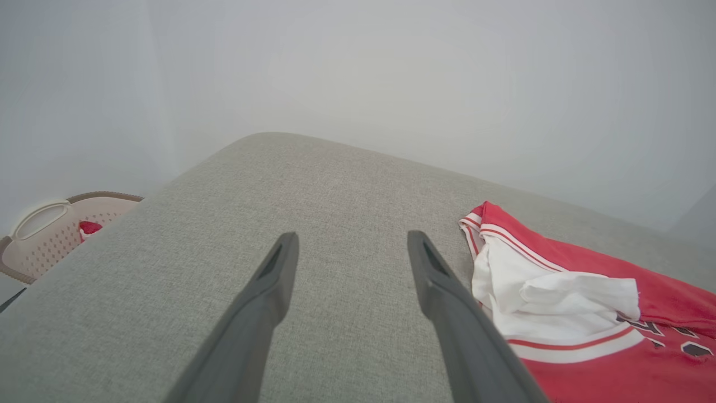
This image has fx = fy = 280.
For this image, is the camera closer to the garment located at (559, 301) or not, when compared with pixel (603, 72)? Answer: Yes.
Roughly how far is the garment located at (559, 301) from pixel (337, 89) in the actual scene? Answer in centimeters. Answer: Approx. 54.9 cm.
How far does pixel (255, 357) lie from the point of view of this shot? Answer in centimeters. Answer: Approx. 6.3 cm.
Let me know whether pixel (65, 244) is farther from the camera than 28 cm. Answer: Yes.
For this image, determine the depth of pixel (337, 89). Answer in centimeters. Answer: Approx. 61.4 cm.
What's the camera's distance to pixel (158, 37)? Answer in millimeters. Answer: Approx. 621 mm.
